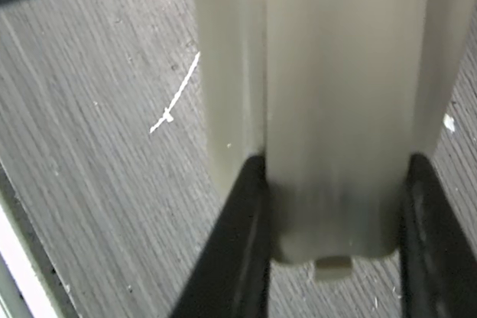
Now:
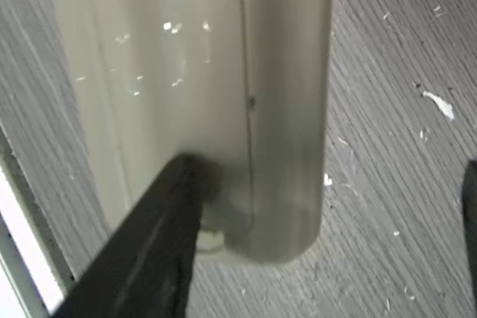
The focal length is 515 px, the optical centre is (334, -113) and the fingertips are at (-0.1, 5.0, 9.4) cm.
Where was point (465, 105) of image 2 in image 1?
[466, 119]
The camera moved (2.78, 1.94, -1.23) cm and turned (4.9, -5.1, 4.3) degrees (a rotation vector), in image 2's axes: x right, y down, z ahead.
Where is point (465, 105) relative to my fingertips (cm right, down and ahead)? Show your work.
Match in image 1: (466, 119)
Lens distortion: small
With the camera's turn undone = (466, 119) rotated by (-4.9, 5.1, -4.3) degrees = (543, 169)
Disparity in x = 543 - 465 = 78 px
Pixels from centre = 543 - 334 = 209 px
Depth = (focal length * move right - pixels from centre * move ahead) / disparity = (515 * 2.78 - 209 * (-1.23)) / 78 = (1431.7 - (-257.07)) / 78 = 1688.77 / 78 = 21.7 cm
Right of the camera ≈ 5.5 cm
Down from the camera ≈ 8.6 cm
From the fingertips = (right, down, depth) - fingertips = (5.5, 8.6, 21.7) - (-0.1, 5.0, 9.4) = (5.6, 3.6, 12.3) cm
If I closed now, would that point be between the fingertips? no
